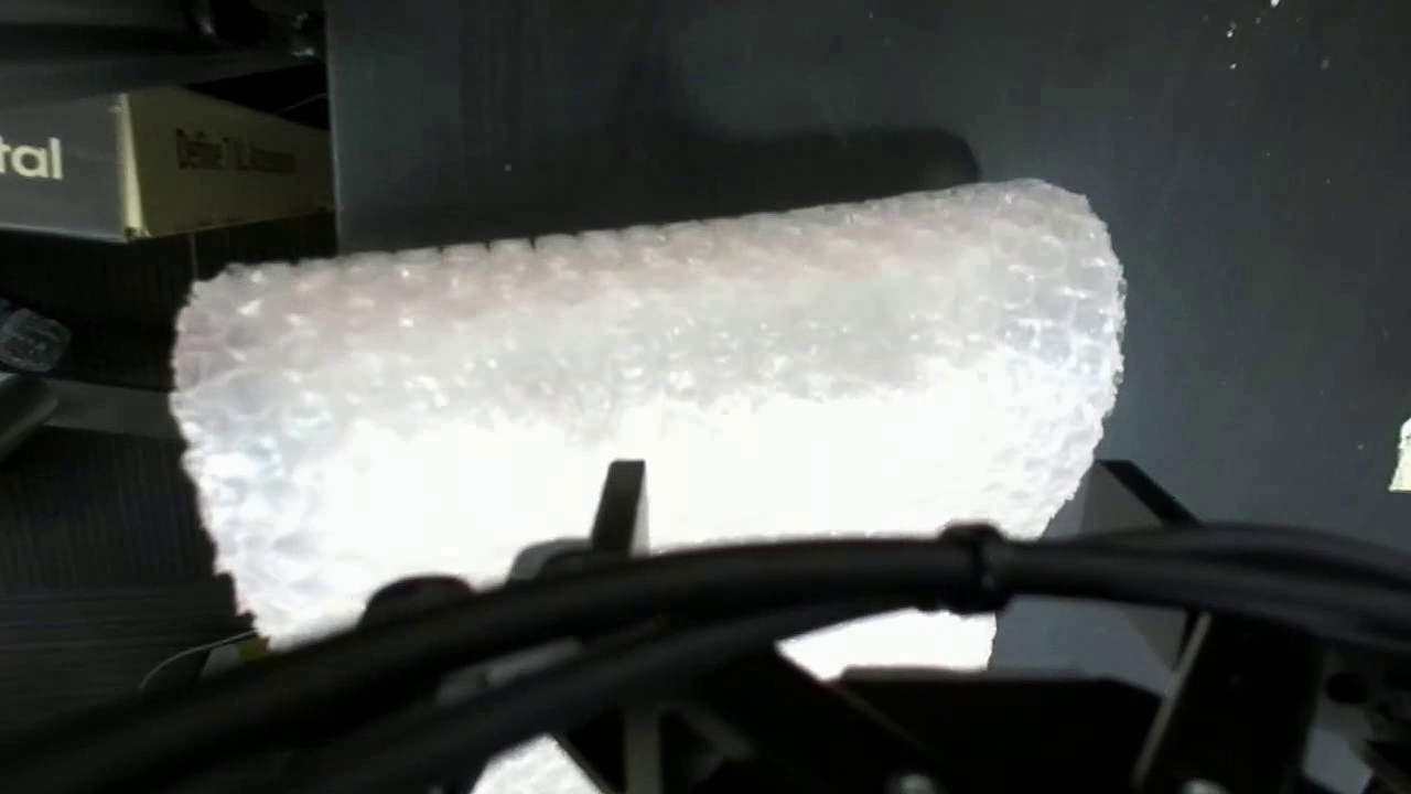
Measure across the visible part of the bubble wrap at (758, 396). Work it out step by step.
True size: about 21.2 cm
Edge pixels: (186, 463), (1119, 355)
Size in pixels = sqrt((1119 - 186)^2 + (463 - 355)^2) = 939 px
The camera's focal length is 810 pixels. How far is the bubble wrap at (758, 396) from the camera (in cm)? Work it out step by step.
Depth = focal length * true size / size in pixels = 810 * 21.2 / 939 = 18.3 cm
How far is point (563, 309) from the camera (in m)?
0.174
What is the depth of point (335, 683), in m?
0.075
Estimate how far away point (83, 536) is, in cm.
103.2
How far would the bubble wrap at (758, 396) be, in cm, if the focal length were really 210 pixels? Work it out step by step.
Depth = focal length * true size / size in pixels = 210 * 21.2 / 939 = 4.7 cm
